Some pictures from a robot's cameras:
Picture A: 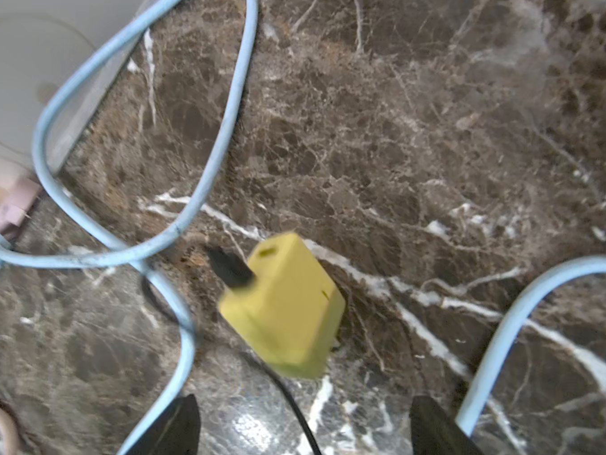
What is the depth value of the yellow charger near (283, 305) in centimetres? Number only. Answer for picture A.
12.1
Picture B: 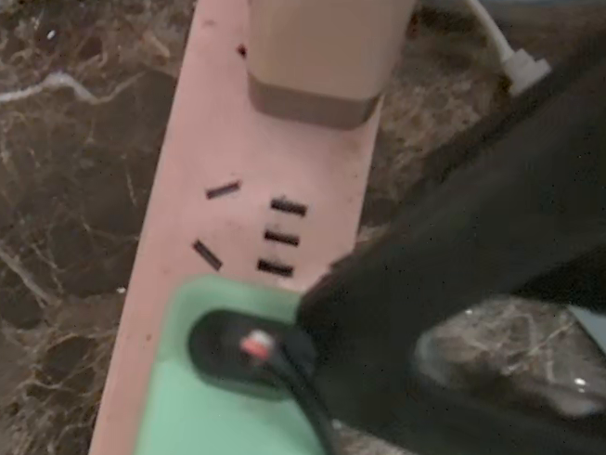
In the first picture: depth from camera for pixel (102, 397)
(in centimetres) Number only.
17.5
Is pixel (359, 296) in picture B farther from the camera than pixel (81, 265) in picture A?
No.
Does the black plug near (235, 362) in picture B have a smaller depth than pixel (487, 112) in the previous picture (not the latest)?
Yes.
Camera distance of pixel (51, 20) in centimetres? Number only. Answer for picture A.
23.0
